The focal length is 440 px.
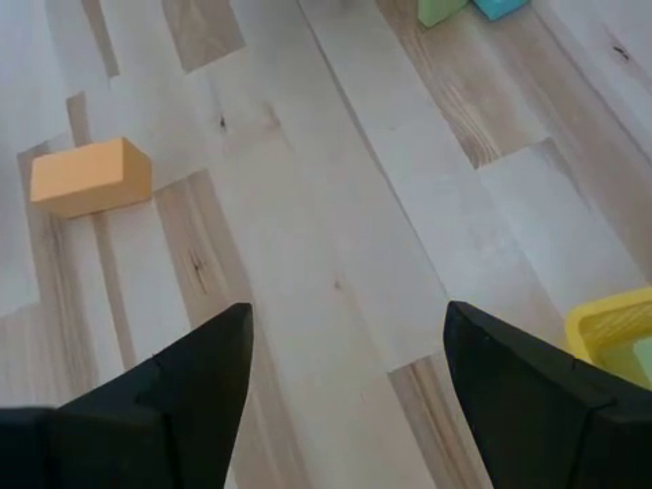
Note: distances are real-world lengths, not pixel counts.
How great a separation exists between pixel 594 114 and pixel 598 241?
7.1 cm

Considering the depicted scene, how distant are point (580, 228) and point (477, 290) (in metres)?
0.060

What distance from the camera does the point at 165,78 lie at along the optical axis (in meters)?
0.297

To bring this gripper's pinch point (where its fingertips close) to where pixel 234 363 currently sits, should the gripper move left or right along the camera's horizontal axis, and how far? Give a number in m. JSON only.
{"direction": "left", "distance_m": 0.024}

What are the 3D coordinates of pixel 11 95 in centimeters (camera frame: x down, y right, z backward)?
(-11.0, -23.2, -31.6)

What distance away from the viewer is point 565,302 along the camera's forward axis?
0.711ft

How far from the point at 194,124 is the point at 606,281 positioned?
0.247 metres

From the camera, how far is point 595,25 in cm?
25.8

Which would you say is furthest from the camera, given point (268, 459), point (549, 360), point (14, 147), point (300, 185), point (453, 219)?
point (14, 147)

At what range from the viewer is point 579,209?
0.749 feet

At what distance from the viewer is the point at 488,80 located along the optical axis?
25.8cm

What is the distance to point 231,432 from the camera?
0.286 ft

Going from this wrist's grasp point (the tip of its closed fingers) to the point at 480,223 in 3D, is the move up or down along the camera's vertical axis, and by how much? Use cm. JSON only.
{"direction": "up", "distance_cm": 3.0}

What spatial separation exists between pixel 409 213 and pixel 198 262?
12.2 centimetres

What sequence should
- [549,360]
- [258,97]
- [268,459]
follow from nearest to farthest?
1. [549,360]
2. [268,459]
3. [258,97]

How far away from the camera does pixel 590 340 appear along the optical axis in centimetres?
18.5

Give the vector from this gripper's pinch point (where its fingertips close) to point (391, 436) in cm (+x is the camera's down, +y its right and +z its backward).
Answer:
(7.2, 2.5, -10.1)

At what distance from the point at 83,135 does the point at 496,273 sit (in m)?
0.274

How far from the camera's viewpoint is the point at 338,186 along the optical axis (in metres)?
0.253

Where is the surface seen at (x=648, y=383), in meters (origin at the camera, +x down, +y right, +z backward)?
(0.054, 0.124, -0.174)

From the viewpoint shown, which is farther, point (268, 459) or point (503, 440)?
point (268, 459)

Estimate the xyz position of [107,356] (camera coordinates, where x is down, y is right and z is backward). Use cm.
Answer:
(6.3, -12.3, -24.5)

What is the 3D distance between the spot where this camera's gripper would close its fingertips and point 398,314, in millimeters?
123

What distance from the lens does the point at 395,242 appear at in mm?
238

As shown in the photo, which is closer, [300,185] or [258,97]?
[300,185]

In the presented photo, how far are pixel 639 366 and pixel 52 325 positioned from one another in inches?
11.68
